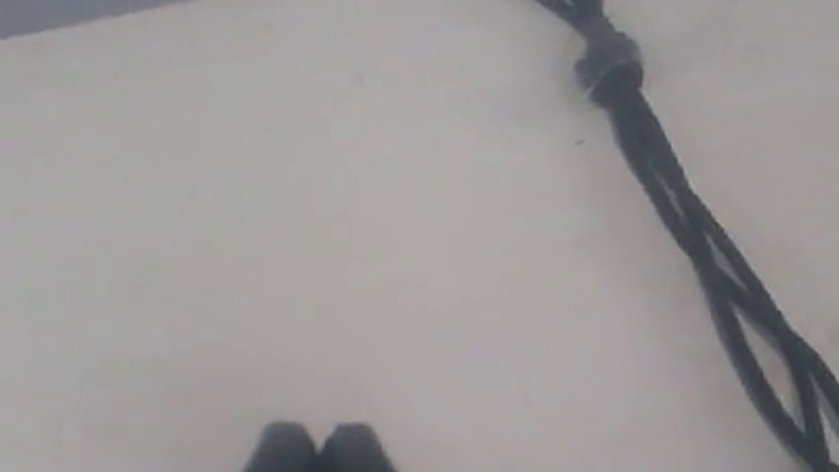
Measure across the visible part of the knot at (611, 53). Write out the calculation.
Actual span ≈ 3.0 cm
Edges: (575, 65), (635, 46)
Apparent span = sqrt((635 - 575)^2 + (65 - 46)^2) = 63 px
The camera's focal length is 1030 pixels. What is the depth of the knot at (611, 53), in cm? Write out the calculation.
Distance from the camera = focal length * actual span / apparent span = 1030 * 3.0 / 63 = 49.0 cm
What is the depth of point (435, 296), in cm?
45.0
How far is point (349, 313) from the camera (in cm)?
44.7
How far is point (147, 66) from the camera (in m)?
0.551
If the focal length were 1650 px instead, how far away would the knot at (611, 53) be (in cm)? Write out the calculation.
Distance from the camera = focal length * actual span / apparent span = 1650 * 3.0 / 63 = 78.6 cm
